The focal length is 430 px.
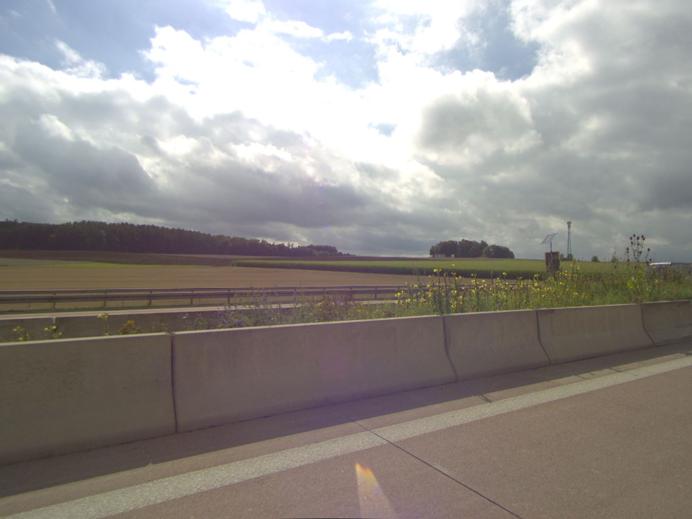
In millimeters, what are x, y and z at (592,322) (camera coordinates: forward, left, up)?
(7903, -4493, -1100)

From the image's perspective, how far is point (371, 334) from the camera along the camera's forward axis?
5119mm

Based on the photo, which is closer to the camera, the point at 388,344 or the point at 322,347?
the point at 322,347

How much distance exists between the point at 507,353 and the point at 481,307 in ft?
4.87

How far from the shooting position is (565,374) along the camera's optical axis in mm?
5983

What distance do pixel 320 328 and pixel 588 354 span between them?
16.6ft

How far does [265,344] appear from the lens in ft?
14.4

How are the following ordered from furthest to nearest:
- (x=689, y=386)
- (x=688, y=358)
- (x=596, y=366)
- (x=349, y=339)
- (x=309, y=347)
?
(x=688, y=358) → (x=596, y=366) → (x=689, y=386) → (x=349, y=339) → (x=309, y=347)

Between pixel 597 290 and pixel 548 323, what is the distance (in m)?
4.13

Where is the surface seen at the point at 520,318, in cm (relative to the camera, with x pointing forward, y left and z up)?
(673, -272, -89)

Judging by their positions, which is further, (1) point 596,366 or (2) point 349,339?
(1) point 596,366

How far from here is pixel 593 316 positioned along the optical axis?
7.92 meters

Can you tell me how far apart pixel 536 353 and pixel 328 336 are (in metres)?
3.69

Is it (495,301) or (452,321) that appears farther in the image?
(495,301)

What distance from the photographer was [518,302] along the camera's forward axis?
7379 millimetres

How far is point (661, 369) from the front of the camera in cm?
634

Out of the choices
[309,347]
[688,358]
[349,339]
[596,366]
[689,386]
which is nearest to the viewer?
[309,347]

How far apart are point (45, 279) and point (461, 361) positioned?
7092 cm

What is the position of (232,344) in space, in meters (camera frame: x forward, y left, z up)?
(4.16, 1.11, -0.80)

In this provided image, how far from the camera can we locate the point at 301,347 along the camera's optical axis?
4.60 metres

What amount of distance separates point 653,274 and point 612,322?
3936mm

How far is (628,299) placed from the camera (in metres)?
8.88

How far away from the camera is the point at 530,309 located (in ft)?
22.7
